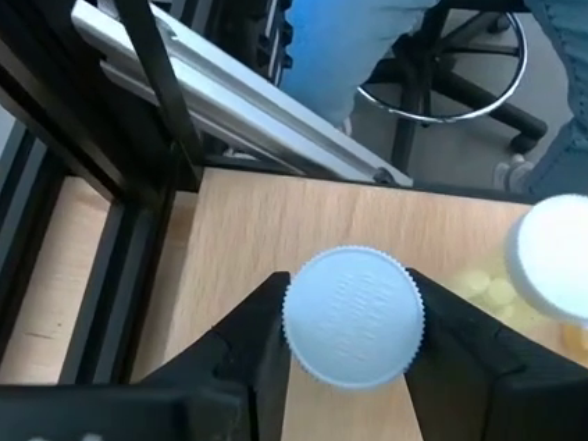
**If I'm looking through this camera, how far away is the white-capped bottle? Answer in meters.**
0.085

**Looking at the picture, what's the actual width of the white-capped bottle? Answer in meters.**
0.026

